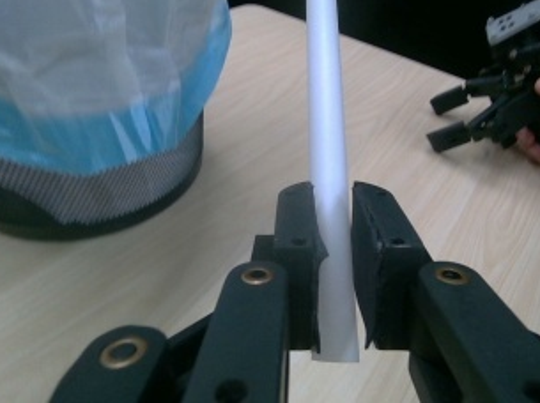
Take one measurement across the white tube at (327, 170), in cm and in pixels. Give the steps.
Physical span ≈ 1.0 cm
Endpoints: (311, 170), (346, 170)
Span in the image = 346 - 311 = 35 px
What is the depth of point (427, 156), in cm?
40.4
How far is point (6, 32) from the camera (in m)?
0.139
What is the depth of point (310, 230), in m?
0.082
